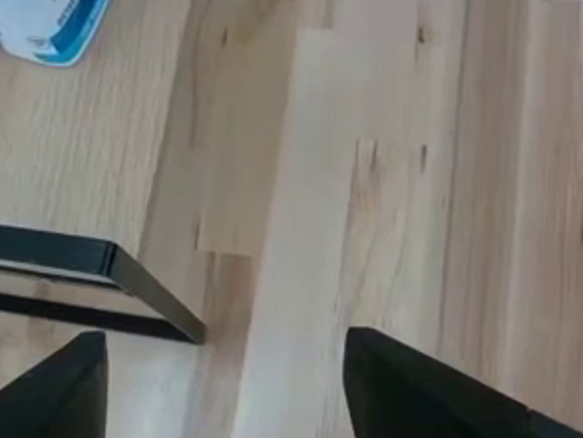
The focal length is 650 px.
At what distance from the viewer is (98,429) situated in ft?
0.299

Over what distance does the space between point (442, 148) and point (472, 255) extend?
0.210 feet

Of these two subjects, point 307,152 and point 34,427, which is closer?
point 34,427

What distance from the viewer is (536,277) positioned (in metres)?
0.367

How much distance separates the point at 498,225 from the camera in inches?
14.78

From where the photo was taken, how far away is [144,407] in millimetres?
347

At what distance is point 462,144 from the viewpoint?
0.390 m

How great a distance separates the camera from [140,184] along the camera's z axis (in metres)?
0.229

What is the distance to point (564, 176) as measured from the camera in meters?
0.383

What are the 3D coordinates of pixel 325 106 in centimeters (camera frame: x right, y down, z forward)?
(1.8, -6.7, 39.9)

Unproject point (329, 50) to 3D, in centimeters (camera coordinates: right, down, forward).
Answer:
(2.1, -10.2, 41.1)

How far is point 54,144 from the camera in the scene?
0.233 metres

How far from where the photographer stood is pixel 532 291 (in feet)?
1.196

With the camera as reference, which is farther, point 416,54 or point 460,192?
point 416,54

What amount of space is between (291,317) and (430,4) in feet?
0.685

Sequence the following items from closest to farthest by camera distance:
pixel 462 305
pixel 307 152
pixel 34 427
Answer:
pixel 34 427 < pixel 462 305 < pixel 307 152

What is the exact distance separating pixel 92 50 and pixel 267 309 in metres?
0.177

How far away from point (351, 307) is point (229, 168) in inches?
4.24

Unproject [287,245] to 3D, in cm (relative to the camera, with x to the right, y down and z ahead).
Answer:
(-0.4, 1.6, 37.4)

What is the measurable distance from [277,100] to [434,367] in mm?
322

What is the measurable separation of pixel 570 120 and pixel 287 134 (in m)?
0.154

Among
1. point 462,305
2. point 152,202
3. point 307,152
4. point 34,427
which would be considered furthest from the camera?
point 307,152

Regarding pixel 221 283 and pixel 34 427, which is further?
pixel 221 283
